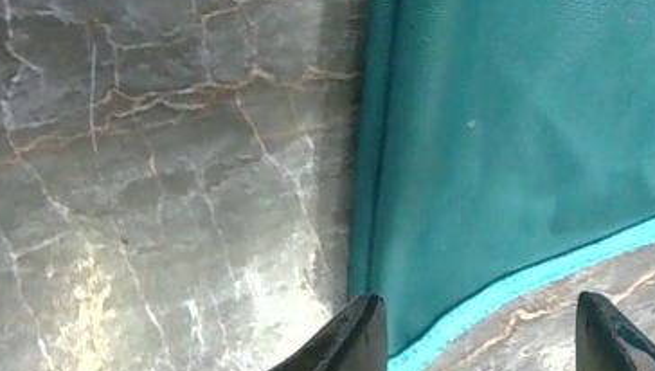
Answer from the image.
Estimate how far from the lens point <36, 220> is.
approx. 0.136 m

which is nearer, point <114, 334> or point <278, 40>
point <278, 40>

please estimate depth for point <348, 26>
approx. 0.140 m

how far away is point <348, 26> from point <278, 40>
approx. 0.013 m

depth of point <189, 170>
approx. 0.144 m

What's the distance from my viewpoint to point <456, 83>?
approx. 0.157 m

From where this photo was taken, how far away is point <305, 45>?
approx. 0.139 m

